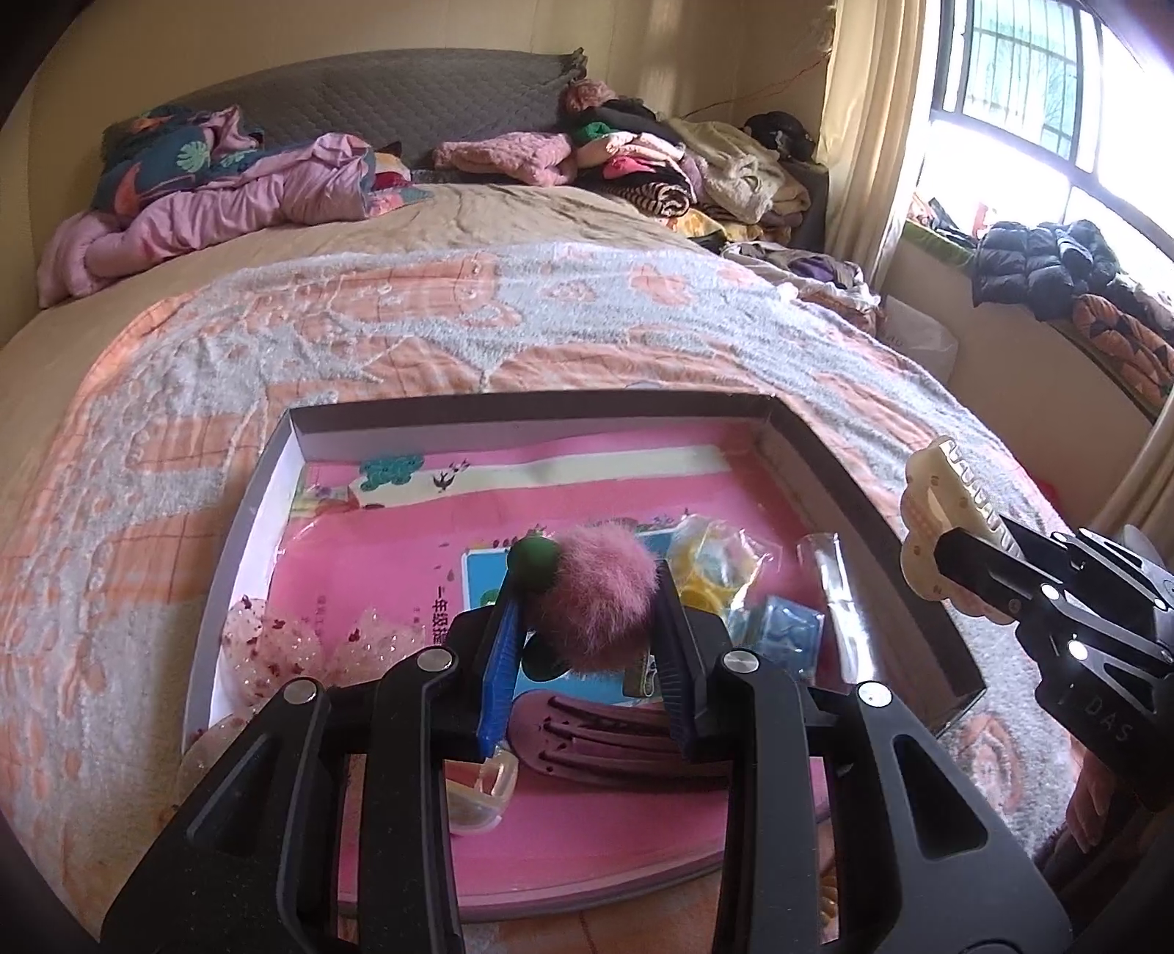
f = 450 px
the tray at (637, 455) camera depth = 0.264 m
the soft pink pompom at (596, 607) aperture needed = 0.024 m
direct distance the tray at (637, 455)–the soft pink pompom at (596, 607) = 0.175 m
the soft pink pompom at (596, 607) z-depth = 0.095 m
